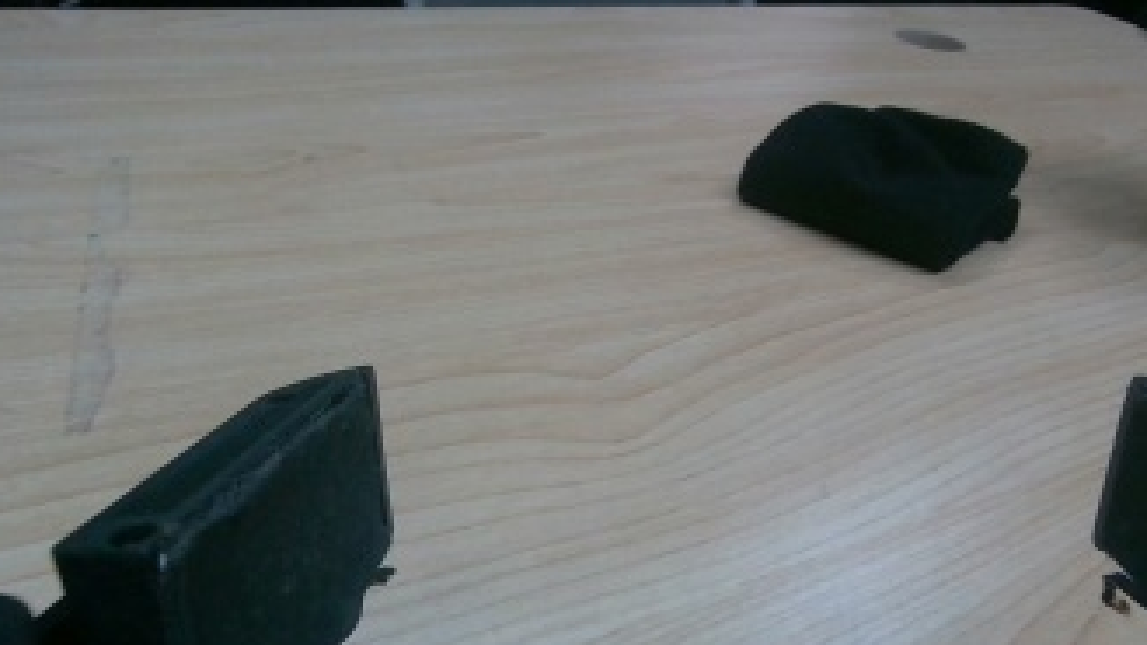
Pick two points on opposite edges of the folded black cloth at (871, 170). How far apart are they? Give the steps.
Real size ≈ 9.9 cm
Opposite edges: (768, 136), (1016, 218)
Size in pixels = sqrt((1016 - 768)^2 + (218 - 136)^2) = 261 px
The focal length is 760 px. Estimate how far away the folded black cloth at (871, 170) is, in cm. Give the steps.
Depth = focal length * real size / size in pixels = 760 * 9.9 / 261 = 28.8 cm
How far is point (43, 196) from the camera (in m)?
0.25
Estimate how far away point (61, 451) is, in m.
0.17
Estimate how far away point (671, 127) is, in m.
0.35
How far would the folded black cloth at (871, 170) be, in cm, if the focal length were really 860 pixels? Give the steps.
Depth = focal length * real size / size in pixels = 860 * 9.9 / 261 = 32.6 cm
